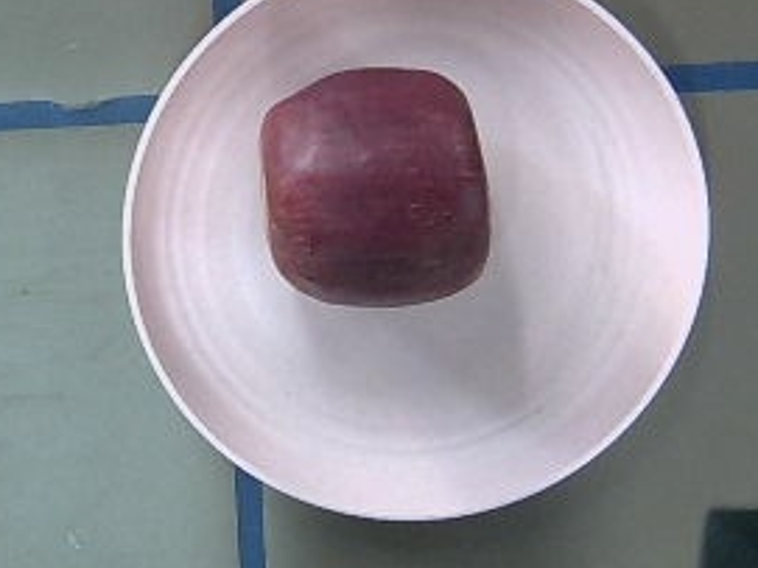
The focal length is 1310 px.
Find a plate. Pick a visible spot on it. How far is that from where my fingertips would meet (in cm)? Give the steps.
Where the fingertips would meet: at (304, 547), depth ≈ 15.9 cm
Plate: at (457, 404), depth ≈ 47.0 cm
Ahead = object depth - fingertip depth = 47.0 - 15.9 = 31.1 cm
Right of the fingertips ≈ 7.7 cm
Down from the fingertips ≈ 2.4 cm
Straight-line distance = √(ahead² + right² + down²) = √(31.1² + 7.7² + 2.4²) = 32.1 cm
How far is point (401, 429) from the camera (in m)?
0.470
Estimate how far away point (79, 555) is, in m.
0.495
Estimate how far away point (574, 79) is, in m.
0.443
